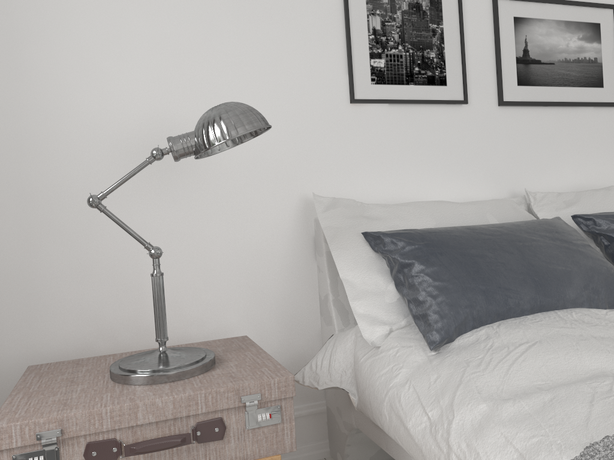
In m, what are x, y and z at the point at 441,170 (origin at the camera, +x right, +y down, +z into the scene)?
(0.57, -0.25, 2.24)

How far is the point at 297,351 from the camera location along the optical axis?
79.9 inches

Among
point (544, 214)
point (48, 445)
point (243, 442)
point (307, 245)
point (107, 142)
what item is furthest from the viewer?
point (544, 214)

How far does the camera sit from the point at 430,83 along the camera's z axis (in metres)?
2.21

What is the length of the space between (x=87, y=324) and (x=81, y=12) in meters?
1.04

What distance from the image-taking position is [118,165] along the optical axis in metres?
1.81

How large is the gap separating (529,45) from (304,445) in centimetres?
197

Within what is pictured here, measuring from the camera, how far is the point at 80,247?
178cm

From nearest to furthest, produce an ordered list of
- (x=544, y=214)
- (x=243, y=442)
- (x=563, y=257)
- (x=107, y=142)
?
(x=243, y=442), (x=563, y=257), (x=107, y=142), (x=544, y=214)

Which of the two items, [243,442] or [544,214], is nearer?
[243,442]

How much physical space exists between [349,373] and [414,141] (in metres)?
1.01

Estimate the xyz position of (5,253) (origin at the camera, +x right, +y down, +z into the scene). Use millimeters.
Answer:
(-965, 74, 1702)

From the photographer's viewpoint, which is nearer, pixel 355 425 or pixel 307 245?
pixel 355 425

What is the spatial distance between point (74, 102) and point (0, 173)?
0.33 meters

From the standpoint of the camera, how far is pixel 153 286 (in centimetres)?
139

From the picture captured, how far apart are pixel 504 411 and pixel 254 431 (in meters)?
0.56

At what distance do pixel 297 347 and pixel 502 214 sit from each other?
93cm

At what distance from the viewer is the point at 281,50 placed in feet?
6.58

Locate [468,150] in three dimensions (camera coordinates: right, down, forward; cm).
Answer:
(69, -34, 228)

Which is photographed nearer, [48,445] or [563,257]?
[48,445]

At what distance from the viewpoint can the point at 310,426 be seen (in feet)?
6.68

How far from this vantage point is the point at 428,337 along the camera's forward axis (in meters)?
1.45

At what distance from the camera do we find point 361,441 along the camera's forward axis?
1914 millimetres
